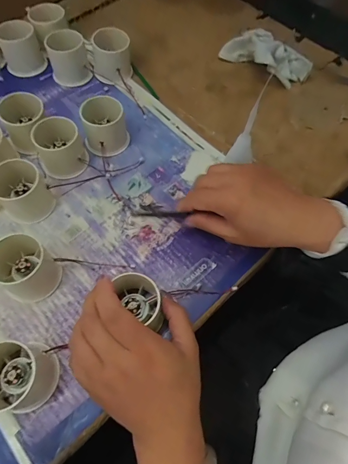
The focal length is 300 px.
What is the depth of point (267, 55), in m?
0.43
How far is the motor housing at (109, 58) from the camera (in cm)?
42.7
